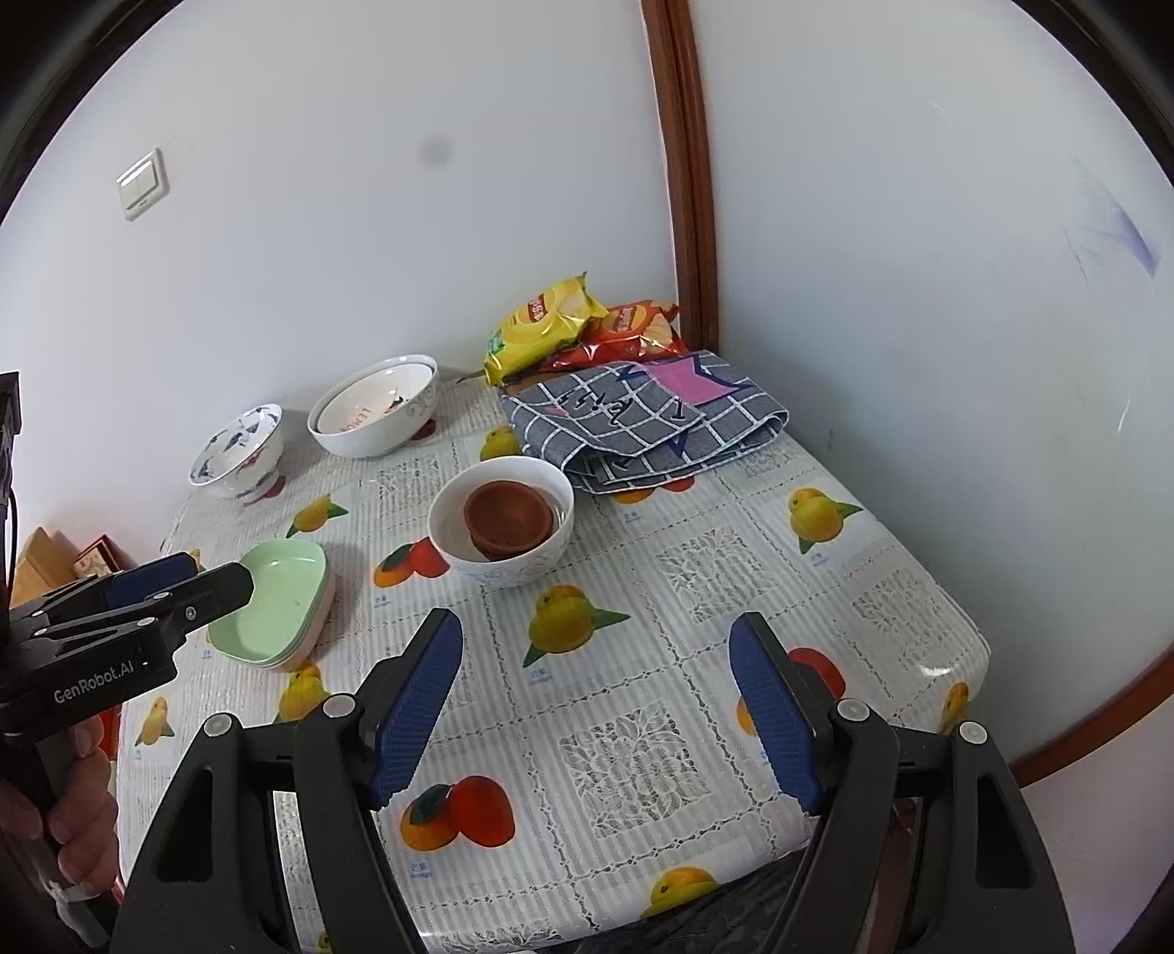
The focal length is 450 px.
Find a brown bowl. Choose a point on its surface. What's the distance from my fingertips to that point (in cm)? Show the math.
Where the fingertips would meet: at (600, 625), depth ≈ 12.9 cm
Brown bowl: at (507, 514), depth ≈ 36.8 cm
Forward = object depth - fingertip depth = 36.8 - 12.9 = 23.9 cm
Right of the fingertips ≈ -7.4 cm
Down from the fingertips ≈ -2.5 cm
Straight-line distance = sqrt(forward^2 + right^2 + down^2) = sqrt(23.9^2 + (-7.4)^2 + (-2.5)^2) = 25.1 cm
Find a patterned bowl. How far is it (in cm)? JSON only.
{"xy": [238, 472], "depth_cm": 44.6}
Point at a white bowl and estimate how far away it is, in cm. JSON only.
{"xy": [385, 398], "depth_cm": 60.4}
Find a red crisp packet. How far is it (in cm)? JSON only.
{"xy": [633, 332], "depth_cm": 55.2}
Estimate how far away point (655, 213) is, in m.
0.62
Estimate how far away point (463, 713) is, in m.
0.29
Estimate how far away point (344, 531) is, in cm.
44.3
